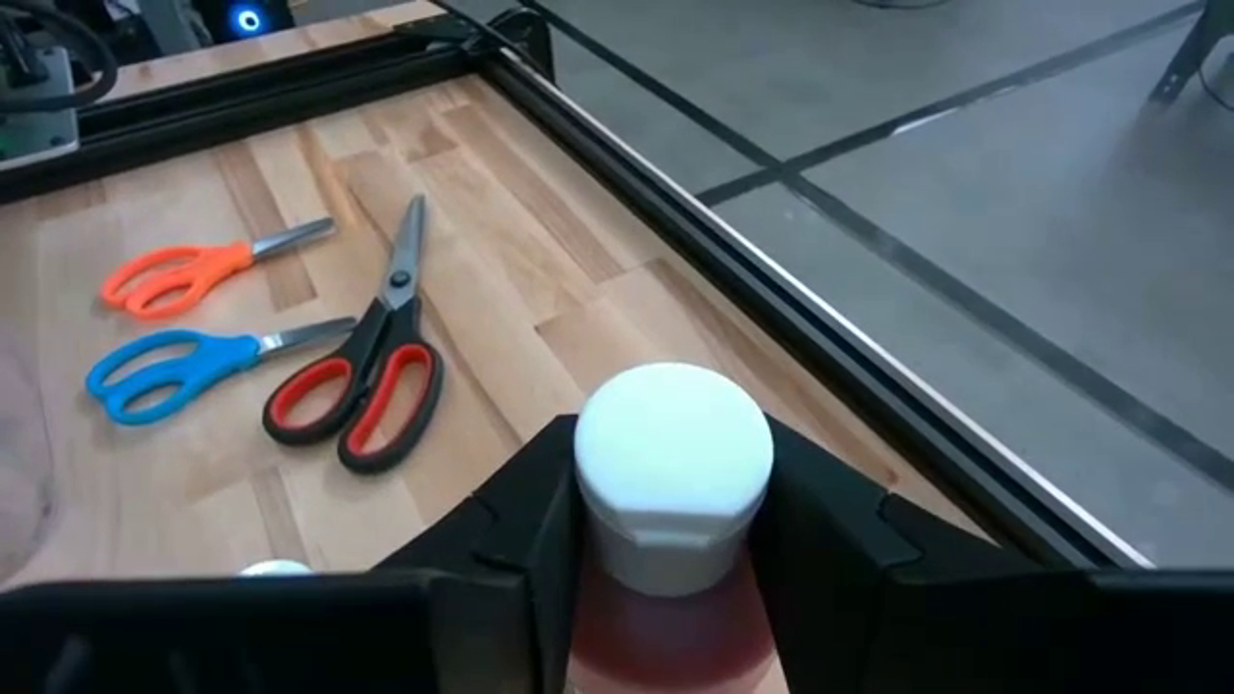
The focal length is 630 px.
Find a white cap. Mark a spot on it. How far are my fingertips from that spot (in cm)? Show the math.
Where the fingertips would meet: pixel (675, 452), depth ≈ 10.9 cm
White cap: pixel (673, 459), depth ≈ 8.7 cm
Ahead = object depth - fingertip depth = 8.7 - 10.9 = -2.2 cm
Right of the fingertips ≈ -0.2 cm
Down from the fingertips ≈ -0.3 cm
Straight-line distance = √(ahead² + right² + down²) = √((-2.2)² + (-0.2)² + (-0.3)²) = 2.2 cm
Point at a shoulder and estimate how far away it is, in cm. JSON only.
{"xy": [668, 598], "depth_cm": 9.4}
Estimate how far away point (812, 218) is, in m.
1.794
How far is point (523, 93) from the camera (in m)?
0.476
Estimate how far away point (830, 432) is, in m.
0.278
